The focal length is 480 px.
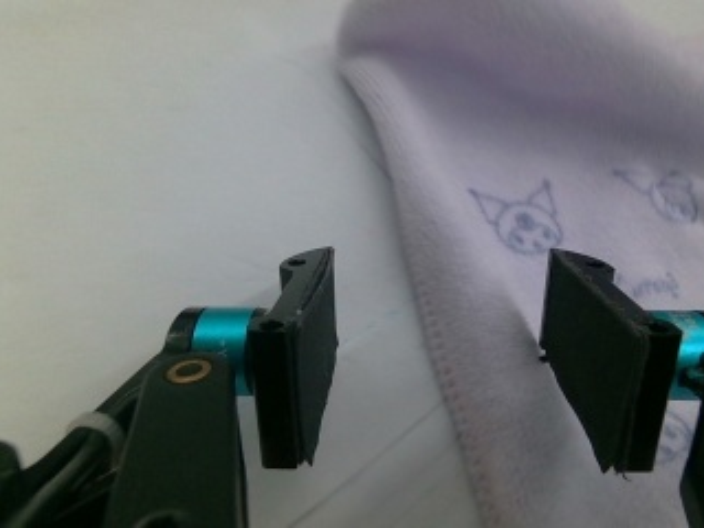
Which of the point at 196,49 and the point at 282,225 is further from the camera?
the point at 196,49

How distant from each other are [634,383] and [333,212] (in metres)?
0.088

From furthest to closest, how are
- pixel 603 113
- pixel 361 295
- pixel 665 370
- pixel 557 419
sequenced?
1. pixel 603 113
2. pixel 361 295
3. pixel 557 419
4. pixel 665 370

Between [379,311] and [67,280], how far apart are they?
0.072m

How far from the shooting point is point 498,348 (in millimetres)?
94

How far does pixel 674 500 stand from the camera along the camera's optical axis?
8.2 cm

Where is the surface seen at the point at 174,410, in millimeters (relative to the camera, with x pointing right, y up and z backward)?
(-22, -19, -63)

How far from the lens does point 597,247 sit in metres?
0.120

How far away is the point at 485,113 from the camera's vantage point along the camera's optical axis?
15.1cm

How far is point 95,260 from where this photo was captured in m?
0.118

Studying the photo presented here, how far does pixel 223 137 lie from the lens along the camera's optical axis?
0.468 ft

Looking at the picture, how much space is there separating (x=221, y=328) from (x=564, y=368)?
0.062 metres

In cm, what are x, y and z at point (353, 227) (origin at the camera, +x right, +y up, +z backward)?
(0.1, 1.0, -13.1)

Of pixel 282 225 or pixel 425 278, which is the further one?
pixel 282 225

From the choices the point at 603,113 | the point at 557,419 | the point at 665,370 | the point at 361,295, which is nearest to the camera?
the point at 665,370

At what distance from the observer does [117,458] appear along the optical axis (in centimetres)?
6.7

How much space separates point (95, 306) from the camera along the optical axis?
0.369 ft

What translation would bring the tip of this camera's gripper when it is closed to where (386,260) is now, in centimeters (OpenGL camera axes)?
(-1.1, 0.8, -0.7)

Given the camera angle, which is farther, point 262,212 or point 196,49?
point 196,49

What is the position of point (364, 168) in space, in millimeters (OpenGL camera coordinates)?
(4, 28, -141)

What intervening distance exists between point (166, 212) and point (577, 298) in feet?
0.330

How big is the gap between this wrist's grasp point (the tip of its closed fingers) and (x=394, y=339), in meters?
0.014

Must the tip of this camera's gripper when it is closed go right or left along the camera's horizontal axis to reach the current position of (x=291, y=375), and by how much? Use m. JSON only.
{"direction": "left", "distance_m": 0.028}

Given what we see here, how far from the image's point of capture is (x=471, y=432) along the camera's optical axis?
9.2cm

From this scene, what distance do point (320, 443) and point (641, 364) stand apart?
0.212 ft

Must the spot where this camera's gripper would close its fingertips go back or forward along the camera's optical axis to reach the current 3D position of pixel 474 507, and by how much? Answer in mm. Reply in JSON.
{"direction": "back", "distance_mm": 21}
